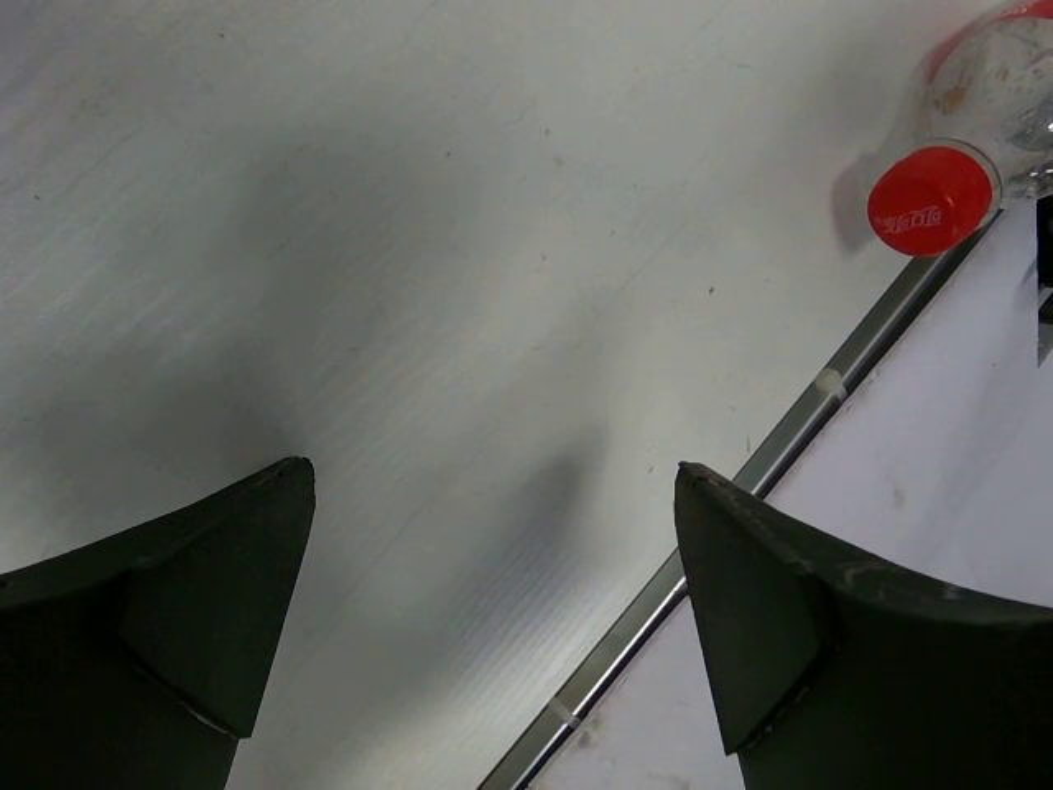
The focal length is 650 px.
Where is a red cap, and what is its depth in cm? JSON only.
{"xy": [933, 196], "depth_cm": 18.7}
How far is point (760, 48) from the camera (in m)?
0.183
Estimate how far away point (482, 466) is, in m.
0.177
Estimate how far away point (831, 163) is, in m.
0.212
